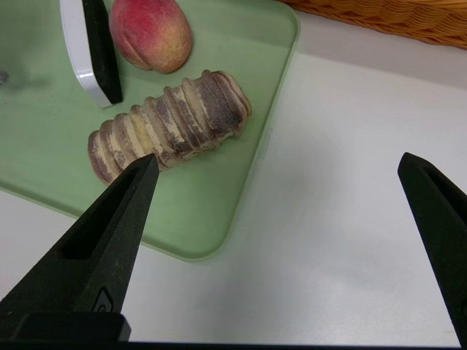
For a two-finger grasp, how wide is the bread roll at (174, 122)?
2.5 in
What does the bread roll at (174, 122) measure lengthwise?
5.8 in
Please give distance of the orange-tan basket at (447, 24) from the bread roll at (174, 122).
9.5 in
